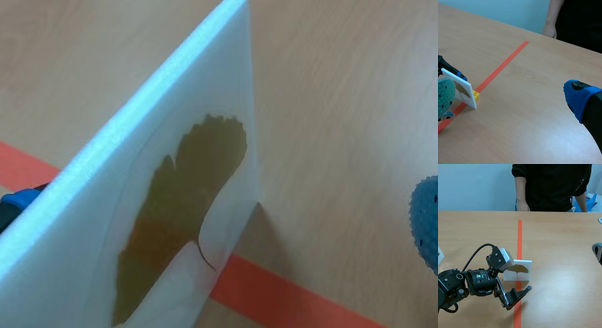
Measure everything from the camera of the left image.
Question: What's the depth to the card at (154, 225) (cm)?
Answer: 9.1 cm

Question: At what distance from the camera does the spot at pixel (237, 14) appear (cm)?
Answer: 9.4 cm

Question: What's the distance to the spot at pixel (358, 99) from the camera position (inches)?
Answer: 7.8 in

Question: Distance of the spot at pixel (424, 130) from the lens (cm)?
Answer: 18.3 cm

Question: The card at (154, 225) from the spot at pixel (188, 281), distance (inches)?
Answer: 1.6 in

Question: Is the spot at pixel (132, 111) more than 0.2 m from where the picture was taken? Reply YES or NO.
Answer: NO

